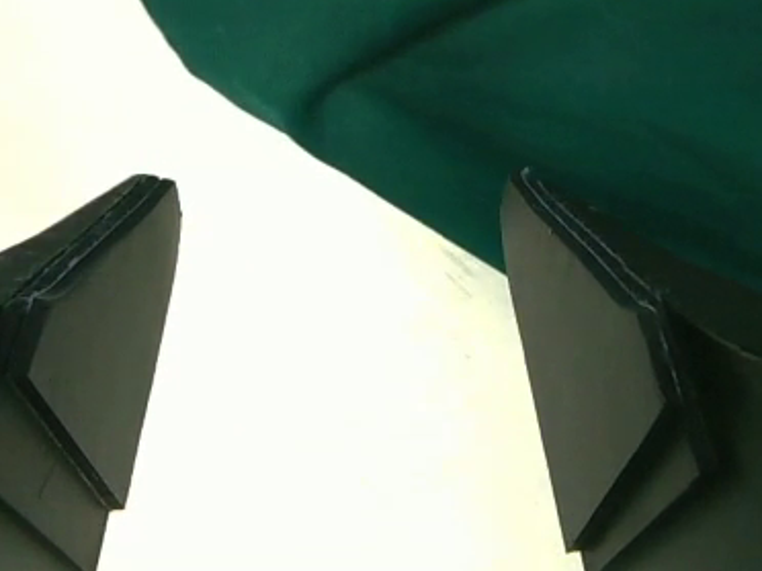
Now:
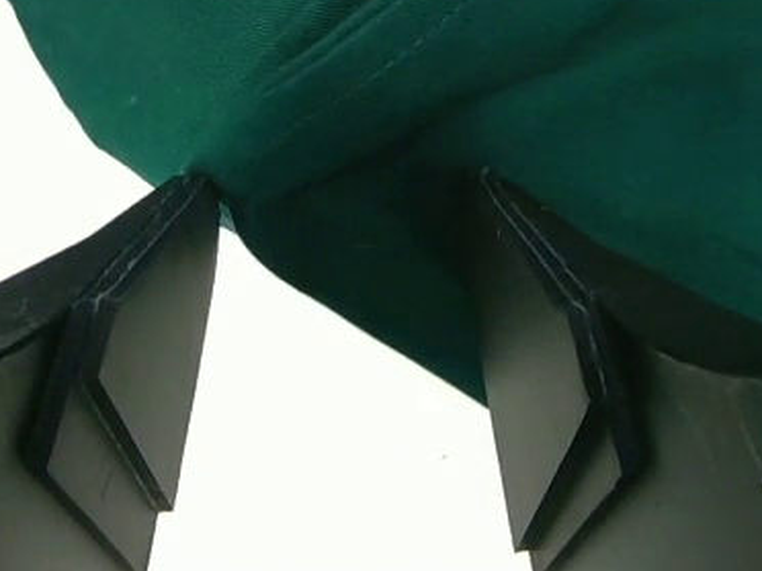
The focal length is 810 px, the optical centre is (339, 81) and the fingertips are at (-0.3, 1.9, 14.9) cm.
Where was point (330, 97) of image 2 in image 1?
[348, 14]
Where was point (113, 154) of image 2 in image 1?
[201, 77]
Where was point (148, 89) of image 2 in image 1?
[230, 21]
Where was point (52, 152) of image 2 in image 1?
[157, 85]
